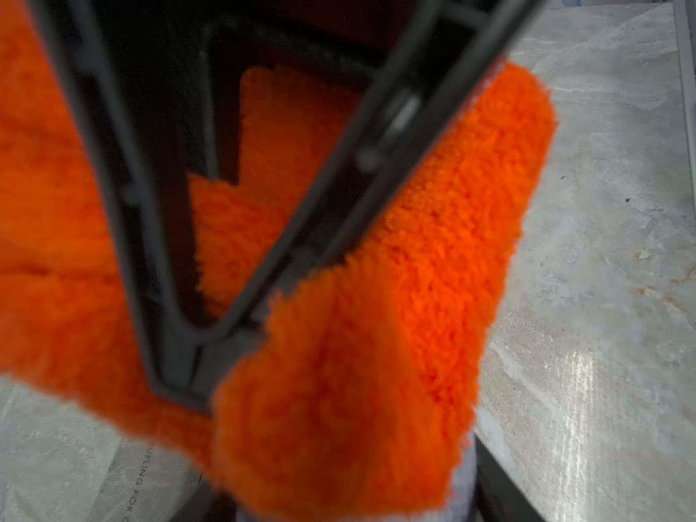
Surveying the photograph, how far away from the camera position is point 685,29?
1.015ft

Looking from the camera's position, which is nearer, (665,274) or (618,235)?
(665,274)

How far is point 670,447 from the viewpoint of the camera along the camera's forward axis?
171 millimetres

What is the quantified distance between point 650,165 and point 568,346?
0.597 feet

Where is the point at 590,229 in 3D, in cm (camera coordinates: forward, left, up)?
(24.0, -20.5, 2.5)

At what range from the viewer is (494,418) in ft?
0.652

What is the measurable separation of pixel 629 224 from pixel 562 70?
19.4 cm

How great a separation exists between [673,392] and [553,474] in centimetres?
9.4

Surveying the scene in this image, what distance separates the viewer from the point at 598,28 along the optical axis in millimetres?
340

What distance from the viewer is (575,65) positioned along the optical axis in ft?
1.058

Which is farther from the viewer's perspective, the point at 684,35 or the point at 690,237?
the point at 684,35

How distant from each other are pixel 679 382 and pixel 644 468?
0.059 metres

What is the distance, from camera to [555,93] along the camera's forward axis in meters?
0.312

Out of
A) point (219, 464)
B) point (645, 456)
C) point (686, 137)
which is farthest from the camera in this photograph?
point (686, 137)

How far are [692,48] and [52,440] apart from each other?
28.60 inches

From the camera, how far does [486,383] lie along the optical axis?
20.9 centimetres

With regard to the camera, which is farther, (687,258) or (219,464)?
(687,258)

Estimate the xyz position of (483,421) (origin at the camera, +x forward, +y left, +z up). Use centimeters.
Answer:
(19.9, -9.5, -10.5)

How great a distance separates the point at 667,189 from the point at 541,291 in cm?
14.2

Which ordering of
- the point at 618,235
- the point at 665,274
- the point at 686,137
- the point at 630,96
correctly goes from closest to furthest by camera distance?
the point at 665,274, the point at 618,235, the point at 686,137, the point at 630,96

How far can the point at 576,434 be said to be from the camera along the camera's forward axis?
0.185 meters

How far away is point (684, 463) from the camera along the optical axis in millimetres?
167

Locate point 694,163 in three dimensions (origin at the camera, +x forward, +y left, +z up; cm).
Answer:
(24.4, -30.0, 7.9)
